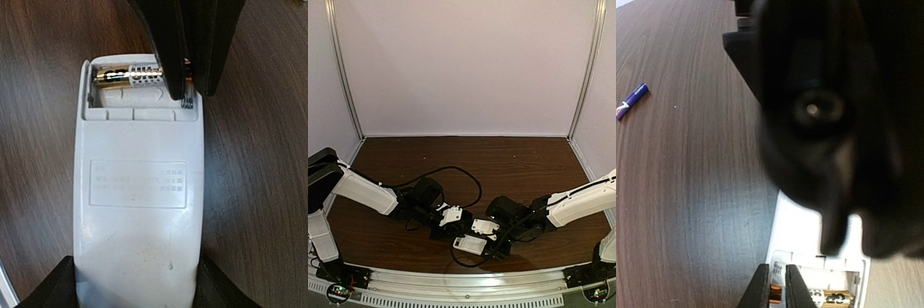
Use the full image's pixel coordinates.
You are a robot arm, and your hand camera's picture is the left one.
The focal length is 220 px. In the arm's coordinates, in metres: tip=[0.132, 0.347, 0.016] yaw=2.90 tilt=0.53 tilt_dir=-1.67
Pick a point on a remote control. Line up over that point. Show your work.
Remote control: pixel (137, 193)
Spot straight below the gripper: (134, 269)
Offset right in the image ~ 0.003 m
Offset up in the image ~ 0.038 m
Image right, in the arm's axes = (cos(yaw), sin(yaw)) = (cos(2.90), sin(2.90)) = (-0.971, 0.239)
Image up, in the arm's axes = (-sin(yaw), cos(yaw)) = (-0.239, -0.971)
Move = offset right * image right + offset up * image up = 0.003 * (-0.971, 0.239) + 0.038 * (-0.239, -0.971) = (-0.012, -0.036) m
Goal = tip + move = (0.132, 0.347) + (-0.012, -0.036) = (0.120, 0.311) m
Distance to move = sqrt((-0.012)**2 + (-0.036)**2) = 0.038 m
Lined up already (within 0.02 m)? 0.038 >= 0.02, so no
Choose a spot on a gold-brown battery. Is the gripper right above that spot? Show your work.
Gold-brown battery: pixel (127, 77)
Spot straight below the gripper: (134, 269)
Offset right in the image ~ -0.001 m
Offset up in the image ~ 0.087 m
Image right, in the arm's axes = (cos(yaw), sin(yaw)) = (cos(2.90), sin(2.90)) = (-0.971, 0.239)
Image up, in the arm's axes = (-sin(yaw), cos(yaw)) = (-0.239, -0.971)
Move = offset right * image right + offset up * image up = -0.001 * (-0.971, 0.239) + 0.087 * (-0.239, -0.971) = (-0.020, -0.085) m
Goal = tip + move = (0.132, 0.347) + (-0.020, -0.085) = (0.112, 0.262) m
Distance to move = sqrt((-0.020)**2 + (-0.085)**2) = 0.087 m
Lined up (within 0.02 m)? 0.087 >= 0.02, so no
